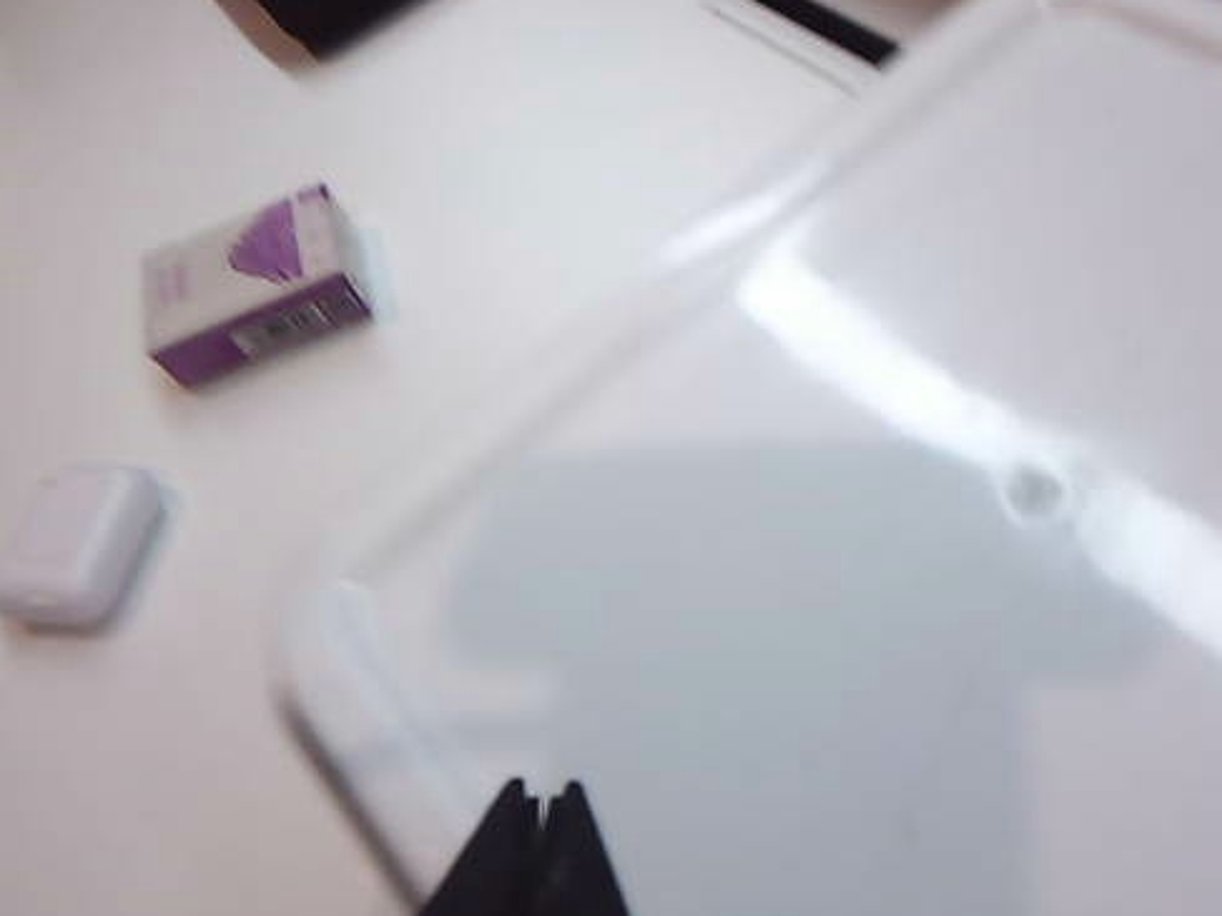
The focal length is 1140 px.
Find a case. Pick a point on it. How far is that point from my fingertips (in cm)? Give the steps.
Where the fingertips would meet: pixel (547, 829), depth ≈ 9.6 cm
Case: pixel (76, 543), depth ≈ 36.2 cm
Ahead = object depth - fingertip depth = 36.2 - 9.6 = 26.6 cm
Right of the fingertips ≈ -17.4 cm
Down from the fingertips ≈ 1.3 cm
Distance = sqrt(ahead^2 + right^2 + down^2) = sqrt(26.6^2 + (-17.4)^2 + 1.3^2) = 31.8 cm
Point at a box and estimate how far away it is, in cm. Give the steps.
Position in the image: (254, 282)
Edges: (223, 228), (275, 358)
Apparent span = sqrt((275 - 223)^2 + (358 - 228)^2) = 140 px
Real span ≈ 5.5 cm
Depth = focal length * real span / apparent span = 1140 * 5.5 / 140 = 44.8 cm
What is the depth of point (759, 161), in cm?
41.9
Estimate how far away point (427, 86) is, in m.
0.505
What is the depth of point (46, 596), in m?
0.356
